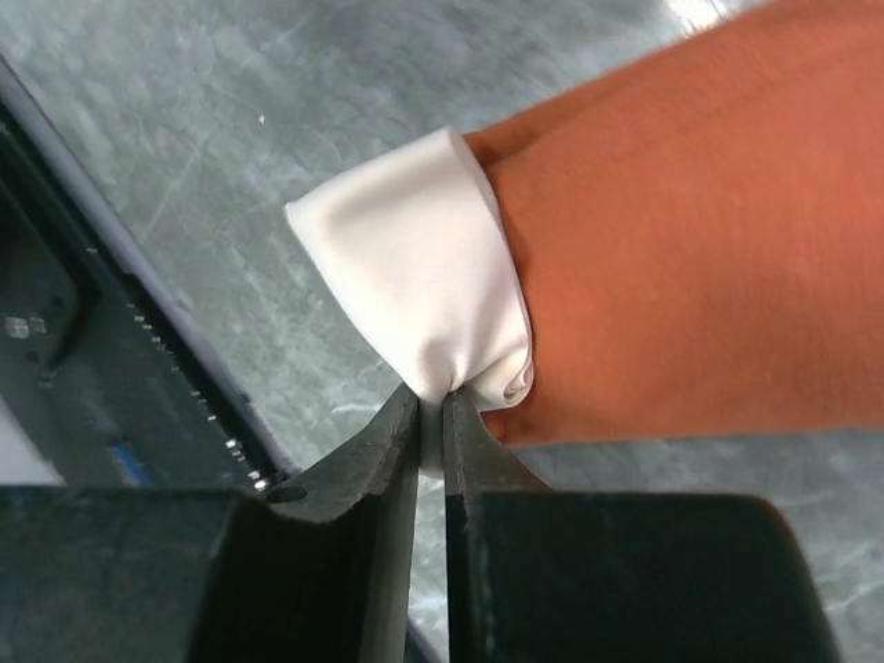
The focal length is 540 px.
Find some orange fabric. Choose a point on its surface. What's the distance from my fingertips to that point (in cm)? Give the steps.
Where the fingertips would meet: at (432, 396), depth ≈ 14.9 cm
Orange fabric: at (692, 199), depth ≈ 11.2 cm
Ahead = object depth − fingertip depth = 11.2 − 14.9 = -3.7 cm
Right of the fingertips ≈ 5.5 cm
Down from the fingertips ≈ -4.5 cm
Total distance = √(ahead² + right² + down²) = √((-3.7)² + 5.5² + (-4.5)²) = 8.0 cm
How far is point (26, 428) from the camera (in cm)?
27.6
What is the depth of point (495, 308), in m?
0.13
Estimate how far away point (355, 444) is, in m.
0.10
